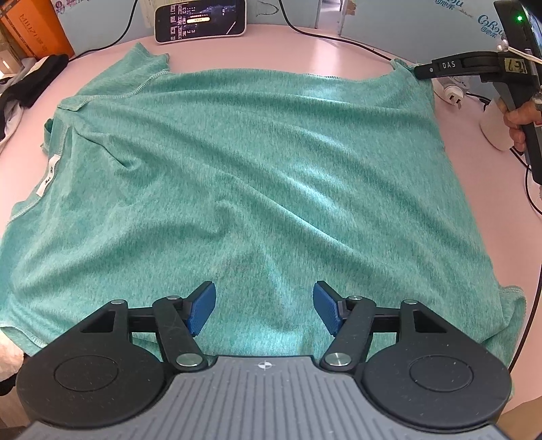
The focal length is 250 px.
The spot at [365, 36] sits 301 mm from the camera.
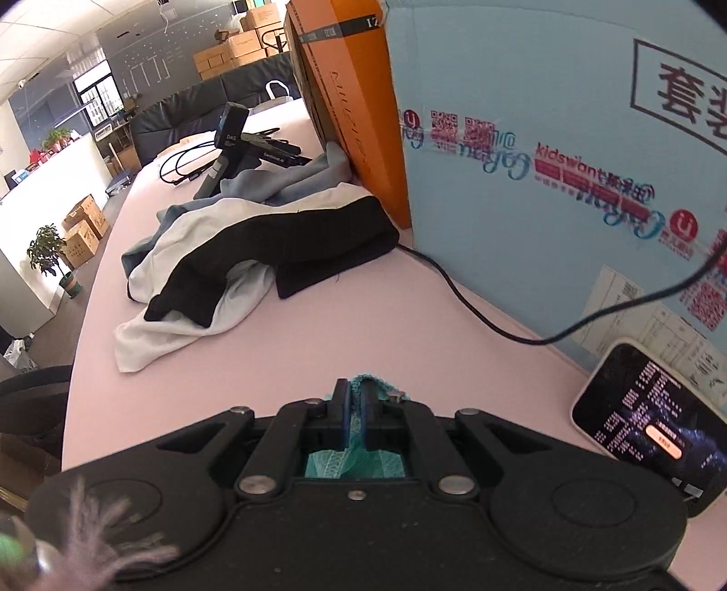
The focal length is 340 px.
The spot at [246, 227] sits 328 mm from the camera.
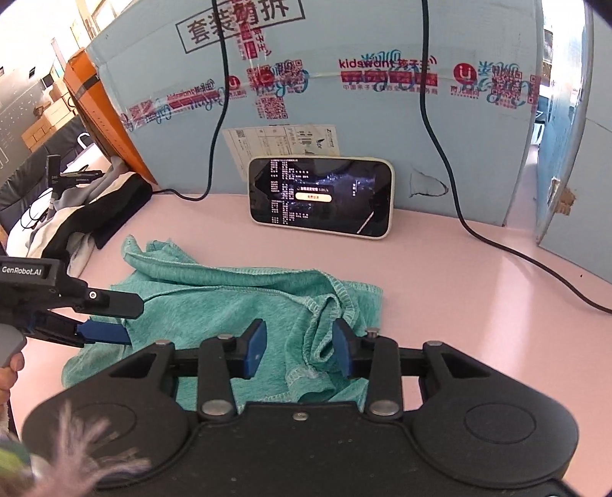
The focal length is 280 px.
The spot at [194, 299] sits 232 mm from the camera.
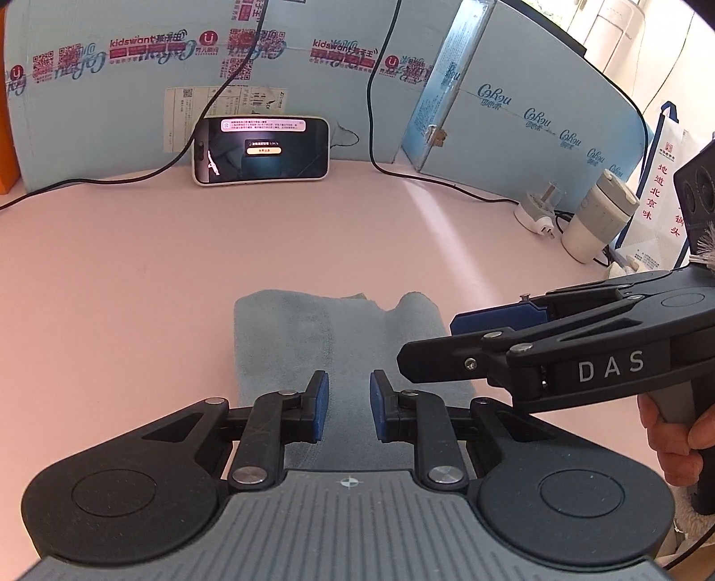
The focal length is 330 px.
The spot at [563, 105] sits 357 mm from the camera.
